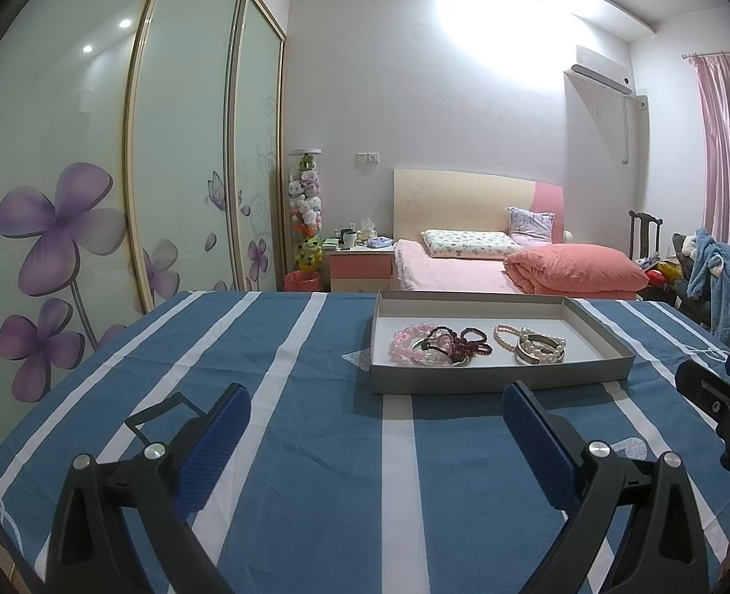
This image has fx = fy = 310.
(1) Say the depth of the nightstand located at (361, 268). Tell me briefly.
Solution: Estimated at 212.6 cm.
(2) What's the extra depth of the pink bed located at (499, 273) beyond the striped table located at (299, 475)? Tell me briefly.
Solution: by 146.5 cm
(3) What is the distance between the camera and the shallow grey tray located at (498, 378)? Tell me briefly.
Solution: It's 27.3 cm away.
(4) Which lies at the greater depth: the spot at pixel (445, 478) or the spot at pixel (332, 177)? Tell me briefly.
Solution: Looks like the spot at pixel (332, 177).
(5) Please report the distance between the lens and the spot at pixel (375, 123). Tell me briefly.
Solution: It's 208.3 cm away.
